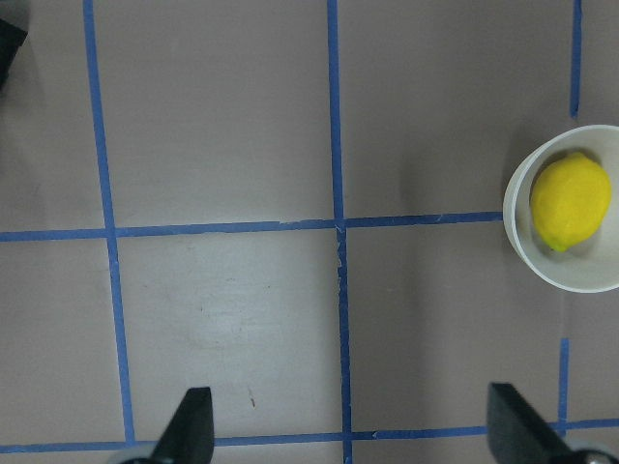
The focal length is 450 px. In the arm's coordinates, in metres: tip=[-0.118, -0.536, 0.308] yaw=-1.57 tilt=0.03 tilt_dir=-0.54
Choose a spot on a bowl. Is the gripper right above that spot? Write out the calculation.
Bowl: pixel (581, 275)
Where the gripper would land: (321, 263)
Offset right in the picture ≈ 0.249 m
Offset up in the picture ≈ -0.011 m
Picture right, in the arm's axes = (cos(yaw), sin(yaw)) = (cos(-1.57), sin(-1.57)) = (0.001, -1.000)
Picture up, in the arm's axes = (-sin(yaw), cos(yaw)) = (1.000, 0.001)
Move = offset right × picture right + offset up × picture up = 0.249 × (0.001, -1.000) + (-0.011) × (1.000, 0.001) = (-0.011, -0.249) m
Target = tip + move = (-0.118, -0.536) + (-0.011, -0.249) = (-0.129, -0.785) m
Distance to move = √((-0.011)² + (-0.249)²) = 0.249 m
Lined up (within 0.02 m)? 0.249 ≥ 0.02, so no
